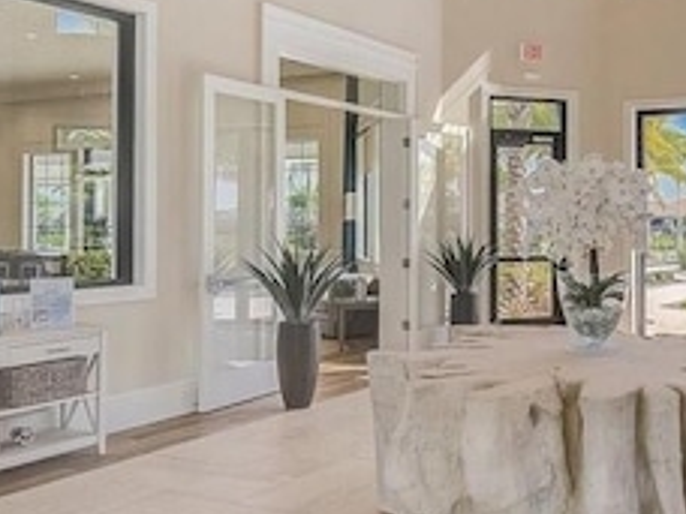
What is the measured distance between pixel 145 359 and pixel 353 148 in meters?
3.65

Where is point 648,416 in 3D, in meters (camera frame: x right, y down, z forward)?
(0.98, 0.52, 2.63)

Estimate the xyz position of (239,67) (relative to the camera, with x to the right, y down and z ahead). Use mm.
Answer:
(-653, -1321, 6233)

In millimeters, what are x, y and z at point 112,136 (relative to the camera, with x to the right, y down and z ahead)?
(-1287, -734, 5597)

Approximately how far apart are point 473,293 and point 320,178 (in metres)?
1.86

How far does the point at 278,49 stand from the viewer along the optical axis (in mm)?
6498

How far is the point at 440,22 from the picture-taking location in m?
8.27

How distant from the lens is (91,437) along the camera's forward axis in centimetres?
502

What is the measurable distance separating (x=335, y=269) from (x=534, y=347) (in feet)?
8.47

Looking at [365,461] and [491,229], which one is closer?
[365,461]

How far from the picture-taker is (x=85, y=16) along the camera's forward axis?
5.42 m

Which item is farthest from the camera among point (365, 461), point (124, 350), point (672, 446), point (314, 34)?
point (314, 34)

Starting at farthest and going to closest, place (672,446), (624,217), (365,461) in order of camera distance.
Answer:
(365,461), (624,217), (672,446)

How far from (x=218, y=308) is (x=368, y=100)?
9.87 feet

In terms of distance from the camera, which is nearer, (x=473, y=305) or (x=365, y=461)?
(x=365, y=461)

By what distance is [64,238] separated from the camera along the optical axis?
212 inches

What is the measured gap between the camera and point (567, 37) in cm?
835

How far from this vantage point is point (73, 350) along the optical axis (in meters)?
4.92

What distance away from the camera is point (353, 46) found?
719 cm

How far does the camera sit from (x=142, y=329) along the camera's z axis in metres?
5.70

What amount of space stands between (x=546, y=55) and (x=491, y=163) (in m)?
1.22

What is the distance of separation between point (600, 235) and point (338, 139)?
18.1ft

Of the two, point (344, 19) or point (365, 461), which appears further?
point (344, 19)
